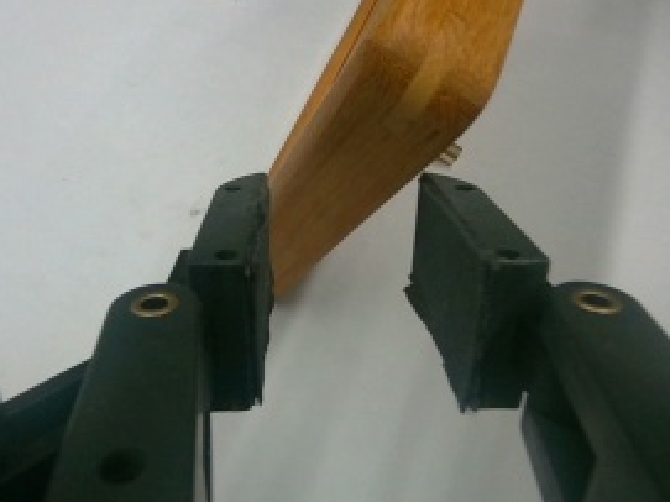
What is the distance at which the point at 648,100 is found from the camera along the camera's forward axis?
0.231 meters

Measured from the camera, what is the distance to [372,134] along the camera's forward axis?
0.085 meters

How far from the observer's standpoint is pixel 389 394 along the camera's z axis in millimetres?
169

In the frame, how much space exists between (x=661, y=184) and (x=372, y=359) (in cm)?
13.2

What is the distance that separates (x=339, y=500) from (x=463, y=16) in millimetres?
131

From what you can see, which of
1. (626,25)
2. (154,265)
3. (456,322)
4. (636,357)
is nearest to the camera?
(636,357)

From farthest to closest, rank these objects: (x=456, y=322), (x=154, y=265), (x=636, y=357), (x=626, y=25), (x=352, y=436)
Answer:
(x=626, y=25) > (x=154, y=265) > (x=352, y=436) > (x=456, y=322) > (x=636, y=357)

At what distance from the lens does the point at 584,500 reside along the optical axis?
0.214ft

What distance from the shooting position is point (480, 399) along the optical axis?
0.281 feet

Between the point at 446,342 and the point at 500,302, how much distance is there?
0.018 meters

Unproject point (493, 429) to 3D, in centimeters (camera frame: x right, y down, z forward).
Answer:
(4.7, 5.3, 16.4)

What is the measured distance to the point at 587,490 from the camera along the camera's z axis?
0.220 ft

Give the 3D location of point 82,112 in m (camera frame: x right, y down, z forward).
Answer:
(-0.113, -0.062, 0.233)

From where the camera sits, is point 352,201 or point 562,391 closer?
point 562,391

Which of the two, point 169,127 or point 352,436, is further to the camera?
point 169,127

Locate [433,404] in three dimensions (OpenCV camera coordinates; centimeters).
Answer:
(3.0, 4.7, 16.8)

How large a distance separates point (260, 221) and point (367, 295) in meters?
0.101

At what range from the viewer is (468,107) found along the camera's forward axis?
0.077m

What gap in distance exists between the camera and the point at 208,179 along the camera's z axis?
21.3 cm

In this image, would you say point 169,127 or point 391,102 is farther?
point 169,127

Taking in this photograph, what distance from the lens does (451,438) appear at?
0.163 meters
